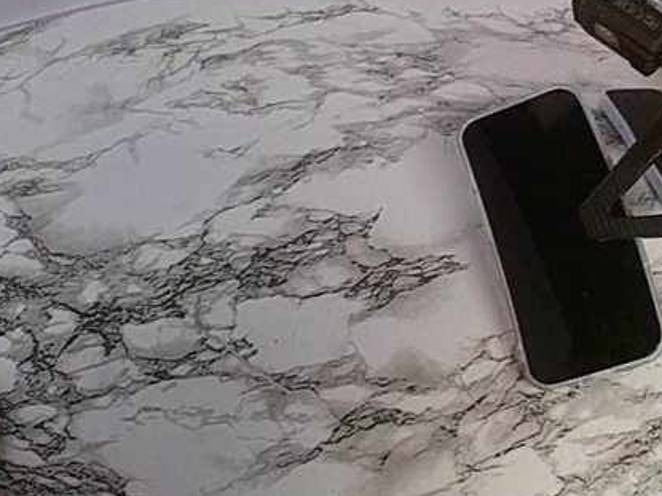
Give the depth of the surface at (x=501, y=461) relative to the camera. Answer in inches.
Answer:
Its depth is about 9.1in.
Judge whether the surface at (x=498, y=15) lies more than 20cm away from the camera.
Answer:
yes
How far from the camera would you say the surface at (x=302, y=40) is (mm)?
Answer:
It's roughly 395mm from the lens.
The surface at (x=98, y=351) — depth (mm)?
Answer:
Depth: 248mm.
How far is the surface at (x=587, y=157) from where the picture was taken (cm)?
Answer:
It's 27.6cm away.
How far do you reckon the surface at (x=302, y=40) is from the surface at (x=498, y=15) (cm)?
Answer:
Somewhere around 18.5cm.
